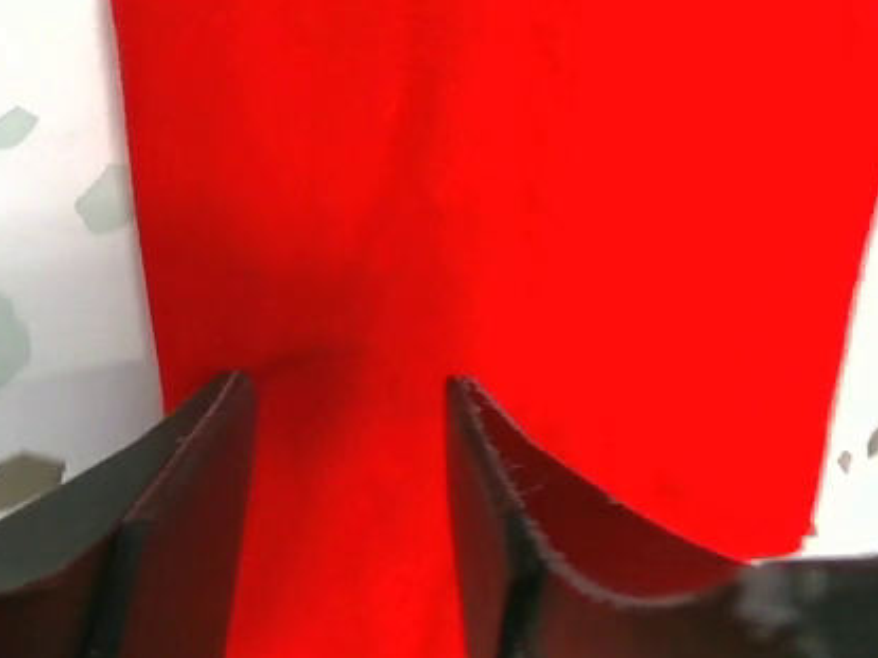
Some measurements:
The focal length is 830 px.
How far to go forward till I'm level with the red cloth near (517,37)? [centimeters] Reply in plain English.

The remaining forward travel before the fingers are even with the red cloth near (517,37) is 6.0cm.

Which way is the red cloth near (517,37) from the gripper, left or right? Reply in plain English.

The red cloth near (517,37) lies to the gripper's right.

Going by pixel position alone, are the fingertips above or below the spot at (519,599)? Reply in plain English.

The fingertips appear above the spot at (519,599) in the shot.

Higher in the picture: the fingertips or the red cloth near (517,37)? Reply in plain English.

The red cloth near (517,37) is higher in the picture.

